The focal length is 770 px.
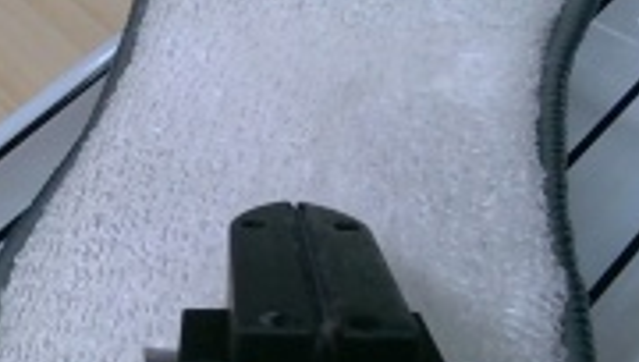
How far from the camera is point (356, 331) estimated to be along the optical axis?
0.242ft

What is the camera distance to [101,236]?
11.7 centimetres

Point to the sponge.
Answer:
[335,118]

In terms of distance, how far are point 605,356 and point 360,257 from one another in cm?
9.2

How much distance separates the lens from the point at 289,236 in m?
0.10

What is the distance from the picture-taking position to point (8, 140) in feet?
0.60

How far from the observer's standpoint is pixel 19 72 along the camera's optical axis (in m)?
0.21

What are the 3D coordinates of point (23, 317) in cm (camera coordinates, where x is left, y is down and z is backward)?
(4.9, 2.3, -12.1)

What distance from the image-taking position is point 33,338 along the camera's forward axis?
119mm

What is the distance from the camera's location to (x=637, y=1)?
0.19 meters

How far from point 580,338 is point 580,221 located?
8.3 centimetres

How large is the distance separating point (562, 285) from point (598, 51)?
10.6 centimetres

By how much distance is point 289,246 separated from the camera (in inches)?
3.65

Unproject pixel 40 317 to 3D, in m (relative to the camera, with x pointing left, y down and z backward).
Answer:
(0.046, 0.022, -0.121)

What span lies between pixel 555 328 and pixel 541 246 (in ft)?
0.05

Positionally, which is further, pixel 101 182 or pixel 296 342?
pixel 101 182
